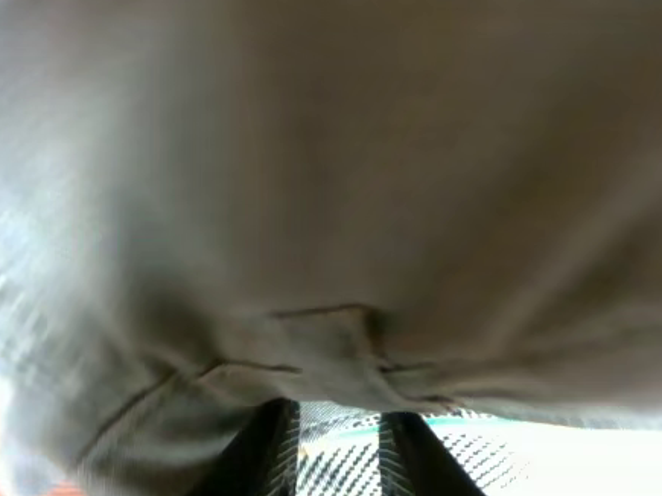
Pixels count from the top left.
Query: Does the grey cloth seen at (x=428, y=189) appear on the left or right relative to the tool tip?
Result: right
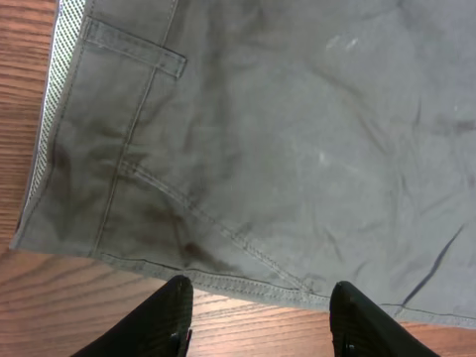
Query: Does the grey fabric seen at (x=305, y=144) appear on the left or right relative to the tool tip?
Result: right
